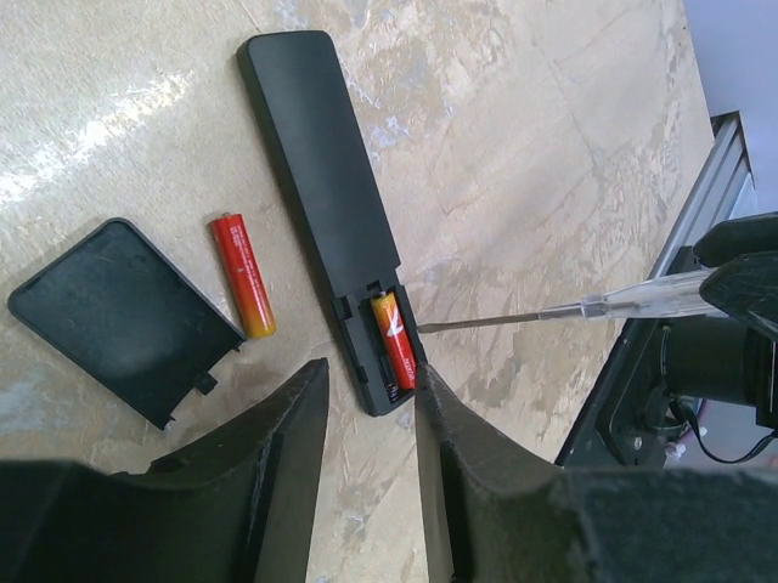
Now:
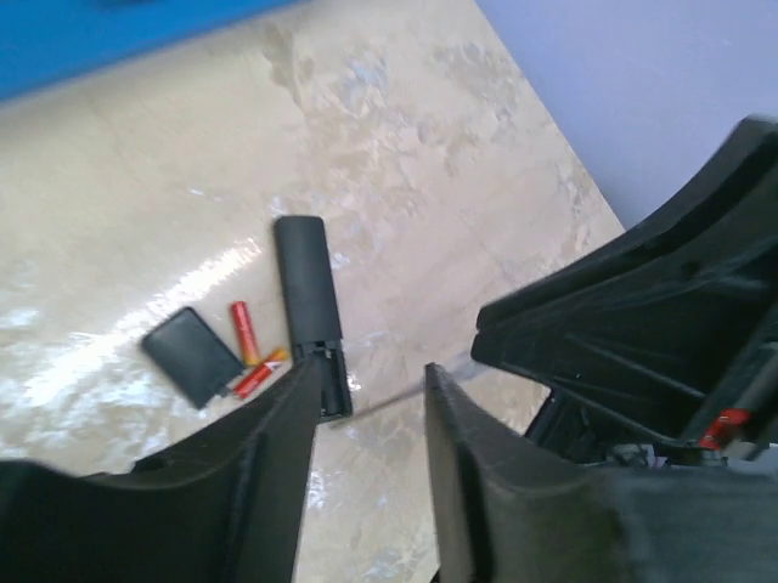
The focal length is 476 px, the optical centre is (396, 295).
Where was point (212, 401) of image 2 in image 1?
[182, 402]
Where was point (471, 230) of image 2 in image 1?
[564, 95]
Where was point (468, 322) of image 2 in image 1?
[551, 239]
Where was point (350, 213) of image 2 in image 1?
[411, 42]
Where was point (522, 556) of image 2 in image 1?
on the gripper
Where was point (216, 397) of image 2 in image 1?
[196, 394]
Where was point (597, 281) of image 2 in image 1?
moved
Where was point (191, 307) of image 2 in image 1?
[123, 220]
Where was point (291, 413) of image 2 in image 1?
on the gripper
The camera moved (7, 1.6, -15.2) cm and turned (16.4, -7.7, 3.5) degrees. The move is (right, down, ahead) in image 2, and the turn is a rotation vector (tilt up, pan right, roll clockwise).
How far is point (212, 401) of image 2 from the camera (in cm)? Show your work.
Same point in image 1: (182, 402)
Lens distortion: small
With the camera's turn undone = (182, 402) rotated by (-16.4, 7.7, -3.5) degrees = (247, 562)
Shift in y = 562 − 401 = 161 px
Pixels from centre = 562 − 295 = 267 px
Depth = (focal length × move down − pixels from centre × move ahead) / shift = (476 × 1.6 − 267 × (-15.2)) / 161 = (761.6 − (-4058.4)) / 161 = 4820 / 161 = 29.9 cm
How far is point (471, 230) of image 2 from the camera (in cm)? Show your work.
Same point in image 1: (564, 95)
Lens distortion: small
With the camera's turn undone = (564, 95) rotated by (-16.4, 7.7, -3.5) degrees = (615, 224)
Shift in x = 615 − 471 = 144 px
Pixels from centre = 615 − 396 = 219 px
Depth = (focal length × move right − pixels from centre × move ahead) / shift = (476 × 7 − 219 × (-15.2)) / 144 = (3332 − (-3328.8)) / 144 = 6660.8 / 144 = 46.3 cm
